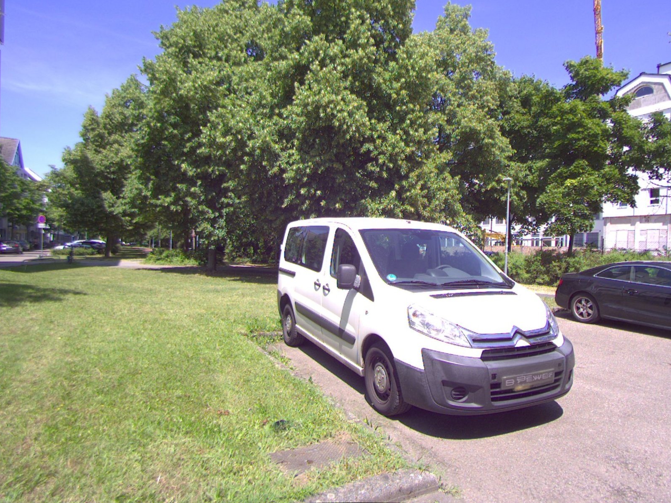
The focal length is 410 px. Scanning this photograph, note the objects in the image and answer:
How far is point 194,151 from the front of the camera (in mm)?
17126

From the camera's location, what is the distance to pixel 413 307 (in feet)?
11.5

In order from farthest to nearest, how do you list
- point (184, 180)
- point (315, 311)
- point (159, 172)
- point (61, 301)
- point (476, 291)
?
point (159, 172), point (184, 180), point (61, 301), point (315, 311), point (476, 291)

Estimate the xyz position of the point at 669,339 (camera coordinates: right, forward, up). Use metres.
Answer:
(5.81, 6.84, -1.48)

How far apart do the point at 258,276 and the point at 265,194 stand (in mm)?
4033

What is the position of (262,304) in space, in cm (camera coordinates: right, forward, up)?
(-162, 940, -116)

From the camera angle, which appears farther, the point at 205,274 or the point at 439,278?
the point at 205,274

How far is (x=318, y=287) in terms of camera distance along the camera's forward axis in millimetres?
5116

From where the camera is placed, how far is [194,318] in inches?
279

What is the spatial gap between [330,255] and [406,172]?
8440 millimetres

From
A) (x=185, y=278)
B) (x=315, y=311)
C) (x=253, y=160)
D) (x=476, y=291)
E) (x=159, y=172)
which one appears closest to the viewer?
(x=476, y=291)

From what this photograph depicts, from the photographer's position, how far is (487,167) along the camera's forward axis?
19.0m

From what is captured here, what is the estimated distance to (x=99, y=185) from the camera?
3373 cm

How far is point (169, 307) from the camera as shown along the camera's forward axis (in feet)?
25.9

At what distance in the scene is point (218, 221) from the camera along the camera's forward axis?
17844 millimetres

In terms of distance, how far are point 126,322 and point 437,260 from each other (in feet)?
14.8

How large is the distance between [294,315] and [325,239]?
1.98 meters

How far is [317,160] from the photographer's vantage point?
12.6 meters

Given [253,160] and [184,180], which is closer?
[253,160]

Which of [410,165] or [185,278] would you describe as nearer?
[410,165]

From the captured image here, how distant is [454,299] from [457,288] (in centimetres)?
31

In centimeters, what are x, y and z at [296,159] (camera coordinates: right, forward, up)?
(-120, 1290, 275)

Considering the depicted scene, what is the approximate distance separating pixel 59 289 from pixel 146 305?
1924mm
